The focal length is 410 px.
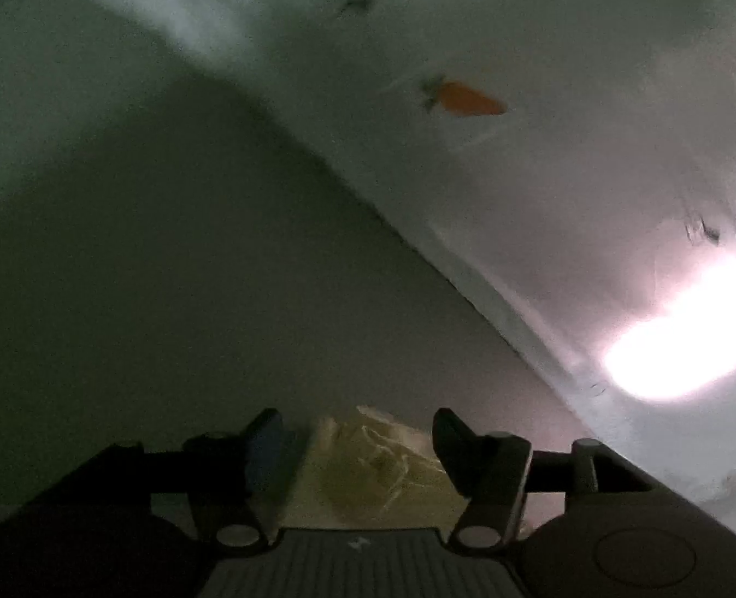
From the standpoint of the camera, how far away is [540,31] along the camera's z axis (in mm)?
269

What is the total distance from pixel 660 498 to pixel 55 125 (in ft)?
1.128

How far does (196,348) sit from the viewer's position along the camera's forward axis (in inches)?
8.21

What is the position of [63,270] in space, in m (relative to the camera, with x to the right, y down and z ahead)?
(-0.163, -0.017, 0.172)

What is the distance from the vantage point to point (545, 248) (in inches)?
16.31

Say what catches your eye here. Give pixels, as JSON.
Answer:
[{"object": "cream cloth", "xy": [375, 465]}]

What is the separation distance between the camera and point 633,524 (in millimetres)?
53

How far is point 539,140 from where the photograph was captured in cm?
33.8

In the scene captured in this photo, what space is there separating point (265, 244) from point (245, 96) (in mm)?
176

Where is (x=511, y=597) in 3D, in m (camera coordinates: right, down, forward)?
(0.021, 0.042, 0.043)

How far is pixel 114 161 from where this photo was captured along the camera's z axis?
22.0 centimetres

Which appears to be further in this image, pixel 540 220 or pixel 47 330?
pixel 540 220

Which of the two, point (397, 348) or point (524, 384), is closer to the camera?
point (397, 348)

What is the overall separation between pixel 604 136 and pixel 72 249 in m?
0.425

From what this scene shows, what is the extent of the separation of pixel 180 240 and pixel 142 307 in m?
0.054

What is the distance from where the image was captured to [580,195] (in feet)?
1.184

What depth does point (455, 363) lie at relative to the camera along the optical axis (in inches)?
14.08

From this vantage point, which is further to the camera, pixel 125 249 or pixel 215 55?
pixel 215 55
